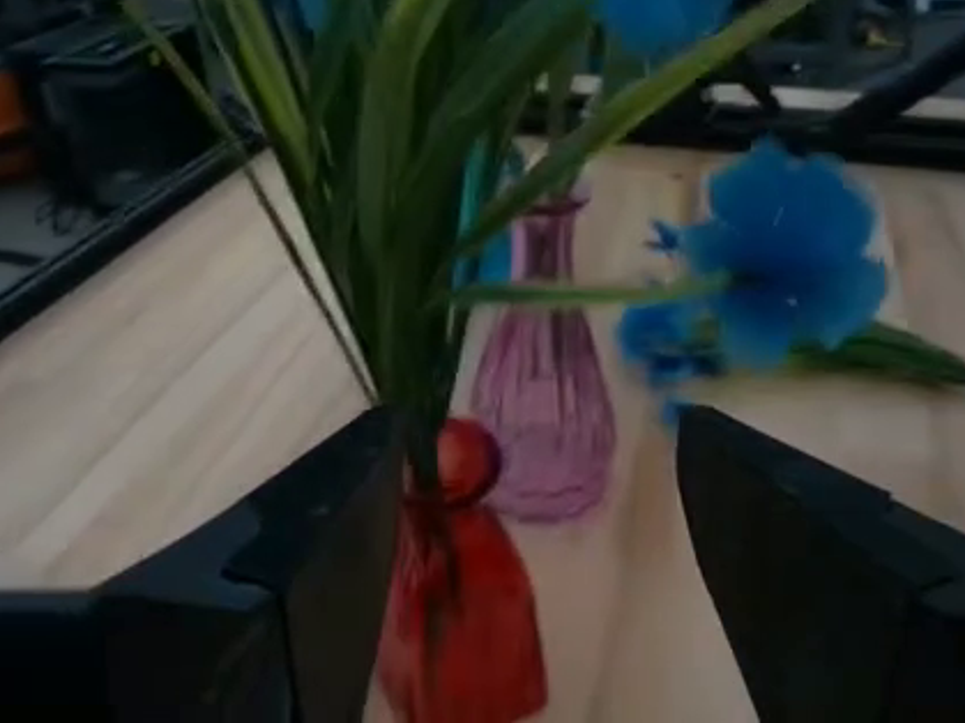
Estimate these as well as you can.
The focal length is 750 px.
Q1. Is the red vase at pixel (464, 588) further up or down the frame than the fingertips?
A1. Down

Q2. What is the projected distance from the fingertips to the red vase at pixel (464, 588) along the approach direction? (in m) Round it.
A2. 0.08 m

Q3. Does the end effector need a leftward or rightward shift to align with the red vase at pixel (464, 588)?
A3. Left

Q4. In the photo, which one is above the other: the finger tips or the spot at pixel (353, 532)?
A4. The finger tips

